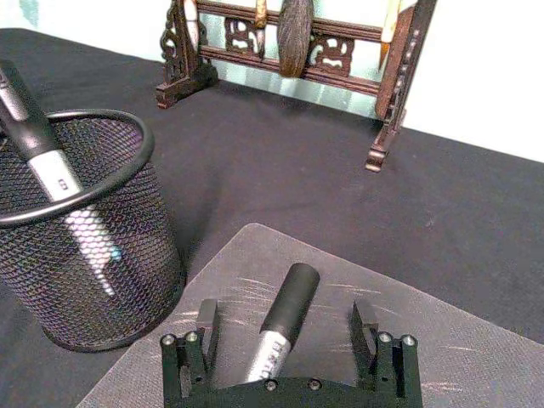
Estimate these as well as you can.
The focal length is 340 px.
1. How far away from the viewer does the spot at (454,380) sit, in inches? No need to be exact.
About 7 inches from the camera.
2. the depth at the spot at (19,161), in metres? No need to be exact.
The spot at (19,161) sits about 0.16 metres away.
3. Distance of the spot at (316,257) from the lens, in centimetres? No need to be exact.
22 centimetres.
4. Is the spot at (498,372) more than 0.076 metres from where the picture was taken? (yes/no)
yes
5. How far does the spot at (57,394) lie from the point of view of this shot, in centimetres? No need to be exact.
Roughly 16 centimetres from the viewpoint.
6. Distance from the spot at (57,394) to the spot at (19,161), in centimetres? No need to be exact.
approx 11 centimetres
